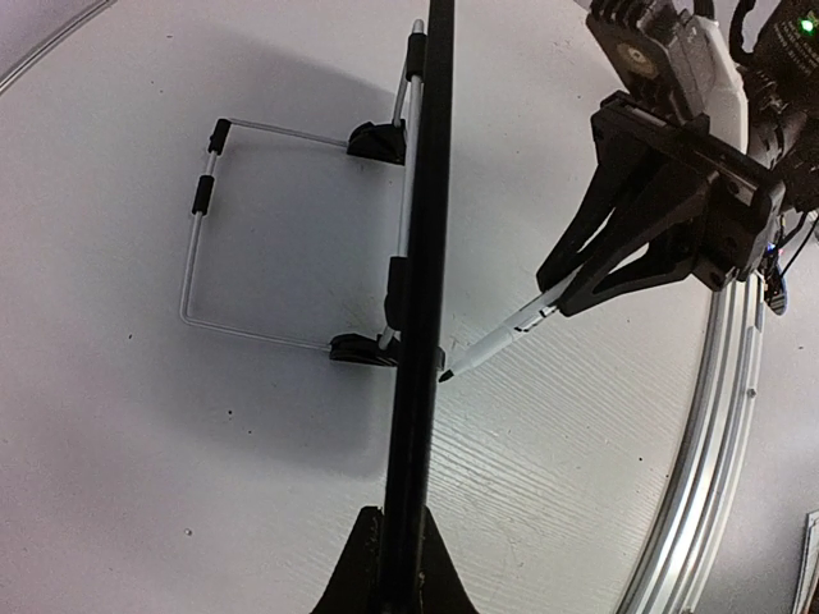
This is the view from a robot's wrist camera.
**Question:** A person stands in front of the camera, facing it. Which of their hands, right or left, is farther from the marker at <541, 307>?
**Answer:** Right.

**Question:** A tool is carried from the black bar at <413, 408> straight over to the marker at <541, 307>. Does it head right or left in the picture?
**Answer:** Right.

